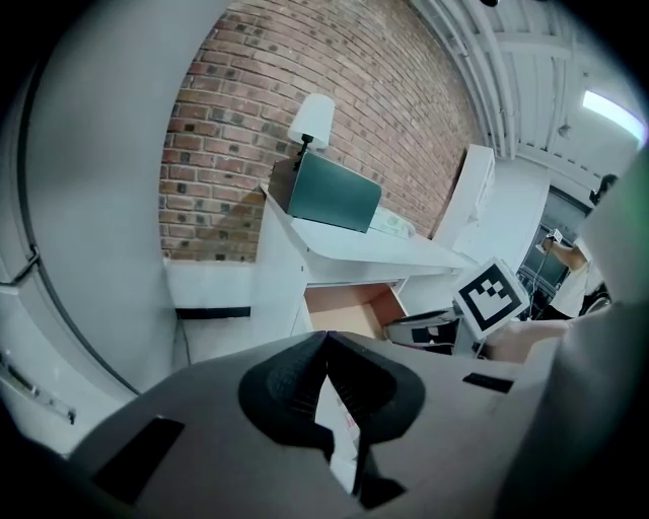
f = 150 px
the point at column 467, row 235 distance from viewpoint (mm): 1827
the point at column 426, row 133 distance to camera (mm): 893
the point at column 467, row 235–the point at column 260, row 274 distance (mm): 2719
